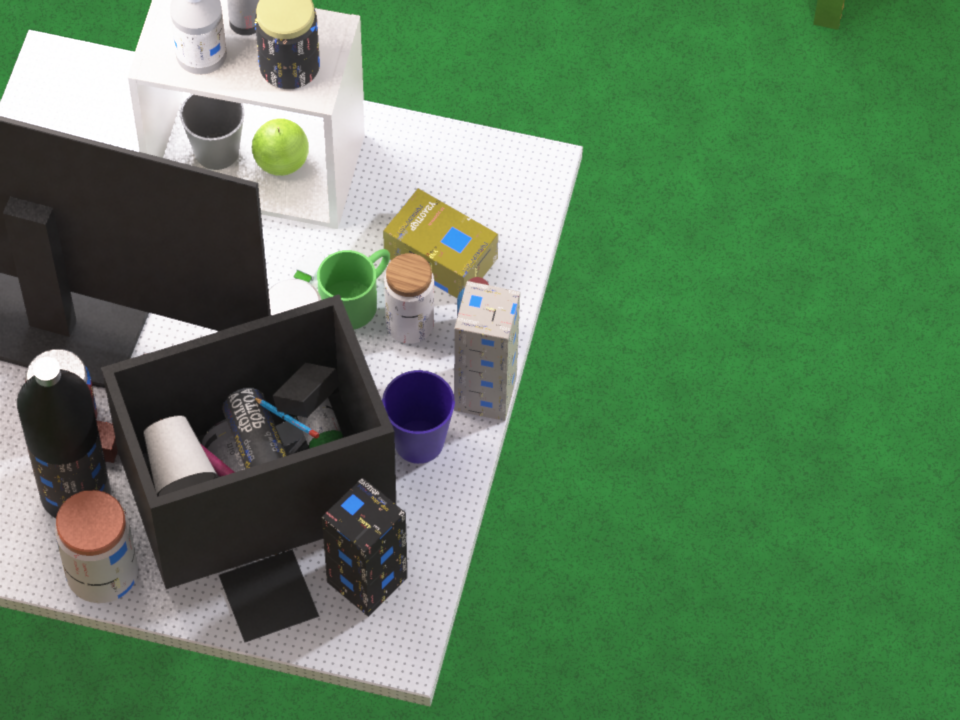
Question: distance the jar at (409,298) and the plug at (309,265)
Report lengths in centimetres. Round it. Answer in JSON.
Answer: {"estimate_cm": 20}

Question: Roughly how far is the spot at (391,660) from the box at (442,241) in the actual scene? Report lengths in centimetres. Round it. Answer in JSON.
Answer: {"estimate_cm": 56}

Question: how far away is the plug at (309,265) from the camera in this shot
Report lengths in centimetres. Round it. Answer in JSON.
Answer: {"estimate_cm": 394}

